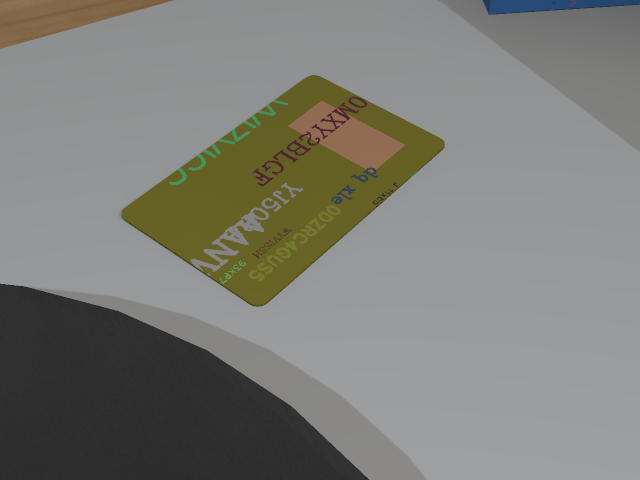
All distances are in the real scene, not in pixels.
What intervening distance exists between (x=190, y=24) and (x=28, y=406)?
178 millimetres

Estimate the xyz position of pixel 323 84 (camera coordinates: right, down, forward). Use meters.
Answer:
(0.001, -0.050, 0.325)

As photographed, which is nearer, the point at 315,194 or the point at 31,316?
the point at 31,316

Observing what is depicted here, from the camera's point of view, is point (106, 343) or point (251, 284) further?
point (251, 284)

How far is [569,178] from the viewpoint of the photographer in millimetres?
297

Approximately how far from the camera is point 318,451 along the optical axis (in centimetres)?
18.0

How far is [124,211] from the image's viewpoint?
28.4 cm

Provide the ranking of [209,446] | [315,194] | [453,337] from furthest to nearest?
1. [315,194]
2. [453,337]
3. [209,446]

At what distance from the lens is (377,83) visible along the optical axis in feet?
1.074

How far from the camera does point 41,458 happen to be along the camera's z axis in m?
0.212

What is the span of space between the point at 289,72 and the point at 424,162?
0.061 m

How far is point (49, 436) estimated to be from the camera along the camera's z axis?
0.210m

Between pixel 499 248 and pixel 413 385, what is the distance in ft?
0.174

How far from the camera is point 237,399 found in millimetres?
189

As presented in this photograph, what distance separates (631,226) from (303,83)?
0.112 m

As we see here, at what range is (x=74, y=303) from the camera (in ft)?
0.665

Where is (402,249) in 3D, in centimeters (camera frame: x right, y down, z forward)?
(2.3, 0.3, 27.6)

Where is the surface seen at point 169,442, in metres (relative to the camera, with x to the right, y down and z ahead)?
(-0.030, 0.040, 0.200)

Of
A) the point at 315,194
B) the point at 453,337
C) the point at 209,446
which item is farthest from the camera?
the point at 315,194

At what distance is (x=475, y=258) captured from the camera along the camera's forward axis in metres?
0.274

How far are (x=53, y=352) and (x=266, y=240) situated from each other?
0.085 meters

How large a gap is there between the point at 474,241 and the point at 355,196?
0.037 meters

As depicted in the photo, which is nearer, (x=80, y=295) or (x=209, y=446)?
(x=209, y=446)
